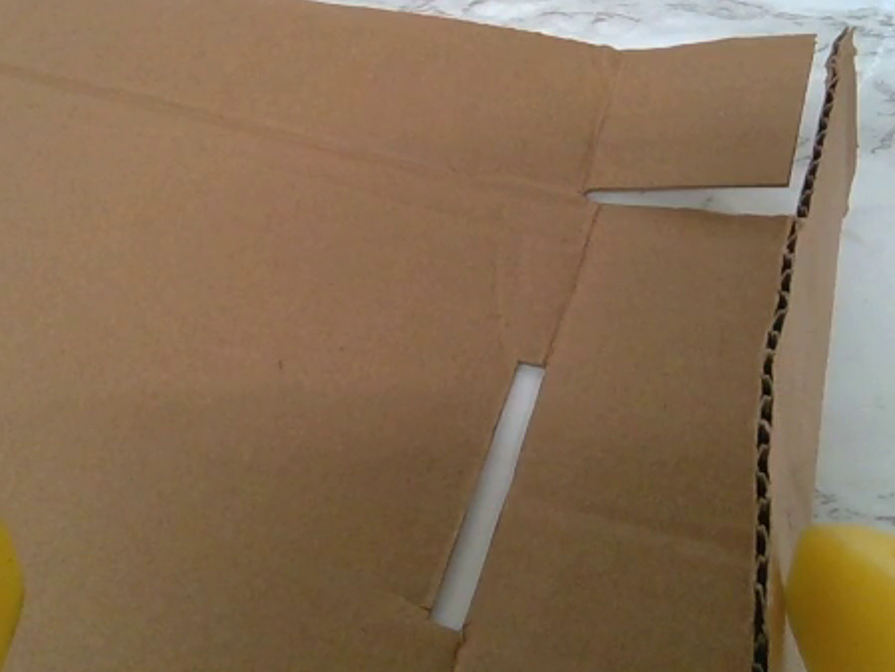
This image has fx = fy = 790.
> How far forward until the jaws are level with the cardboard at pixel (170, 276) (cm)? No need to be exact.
11 cm
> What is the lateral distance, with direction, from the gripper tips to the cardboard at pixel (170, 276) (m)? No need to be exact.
left by 0.06 m
